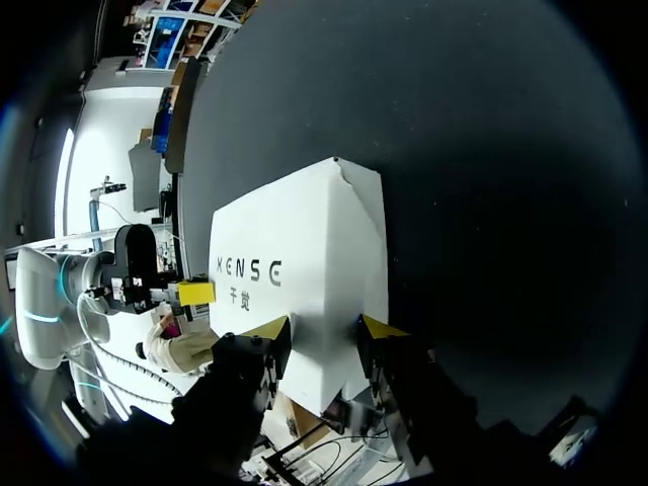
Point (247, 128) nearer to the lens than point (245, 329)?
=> no
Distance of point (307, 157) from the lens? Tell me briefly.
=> In this image, the depth of point (307, 157) is roughly 16.3 cm.
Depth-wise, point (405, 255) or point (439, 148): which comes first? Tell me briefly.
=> Comparing how far point (405, 255) and point (439, 148) are from the camera, the nearer is point (439, 148).
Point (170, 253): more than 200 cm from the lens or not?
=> no
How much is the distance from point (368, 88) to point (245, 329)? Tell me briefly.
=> The direct distance between point (368, 88) and point (245, 329) works out to 20.3 cm.
